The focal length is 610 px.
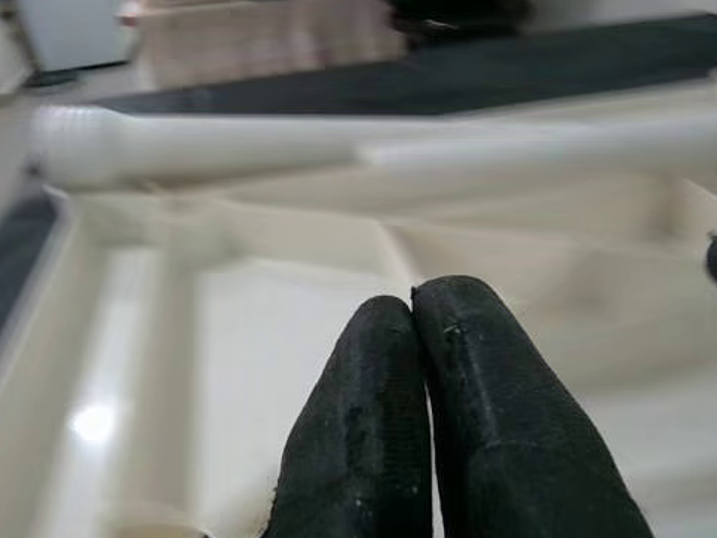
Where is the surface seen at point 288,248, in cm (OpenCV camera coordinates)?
(-4.0, -1.2, 35.0)

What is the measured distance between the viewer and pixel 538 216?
339 millimetres

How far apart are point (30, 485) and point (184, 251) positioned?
15.9 centimetres

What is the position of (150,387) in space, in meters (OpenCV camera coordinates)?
(-0.084, 0.048, 0.252)

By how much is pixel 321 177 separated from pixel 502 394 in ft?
1.007

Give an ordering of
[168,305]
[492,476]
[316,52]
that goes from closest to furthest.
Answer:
1. [492,476]
2. [168,305]
3. [316,52]

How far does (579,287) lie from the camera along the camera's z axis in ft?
0.913

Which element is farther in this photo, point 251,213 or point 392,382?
point 251,213

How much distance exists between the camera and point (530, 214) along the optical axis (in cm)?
33.9

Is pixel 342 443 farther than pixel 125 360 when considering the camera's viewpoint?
No

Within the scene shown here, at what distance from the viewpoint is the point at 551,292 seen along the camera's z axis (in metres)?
0.281

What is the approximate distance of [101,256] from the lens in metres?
0.357

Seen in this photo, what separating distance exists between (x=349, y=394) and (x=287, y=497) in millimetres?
13

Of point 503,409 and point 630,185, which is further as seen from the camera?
point 630,185

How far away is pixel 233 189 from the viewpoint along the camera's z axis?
37.3 cm

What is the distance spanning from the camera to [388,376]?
0.242ft

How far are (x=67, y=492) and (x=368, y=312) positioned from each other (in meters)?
0.178

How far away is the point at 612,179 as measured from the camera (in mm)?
339

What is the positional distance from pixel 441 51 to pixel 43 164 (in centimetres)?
63.4

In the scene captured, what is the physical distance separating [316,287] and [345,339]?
0.241 meters

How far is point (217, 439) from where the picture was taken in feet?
0.787

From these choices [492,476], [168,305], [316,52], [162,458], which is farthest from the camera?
[316,52]

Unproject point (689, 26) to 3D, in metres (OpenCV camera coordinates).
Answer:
(0.444, -0.326, 0.787)
